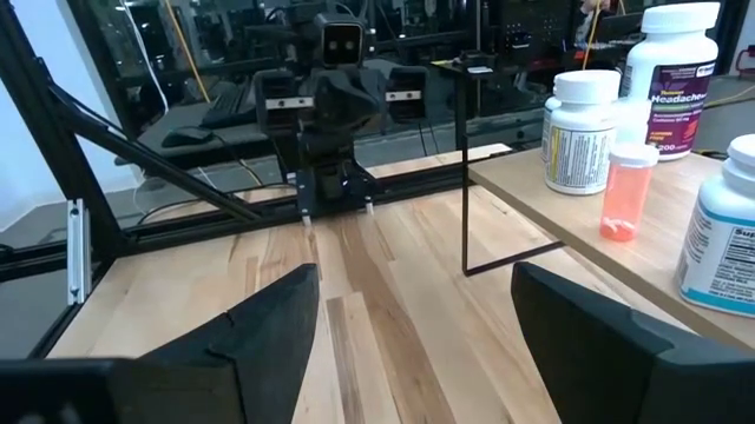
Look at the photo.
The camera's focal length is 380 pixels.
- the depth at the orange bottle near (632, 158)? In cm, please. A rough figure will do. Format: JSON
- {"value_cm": 23}
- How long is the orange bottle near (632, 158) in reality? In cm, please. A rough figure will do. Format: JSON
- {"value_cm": 6}
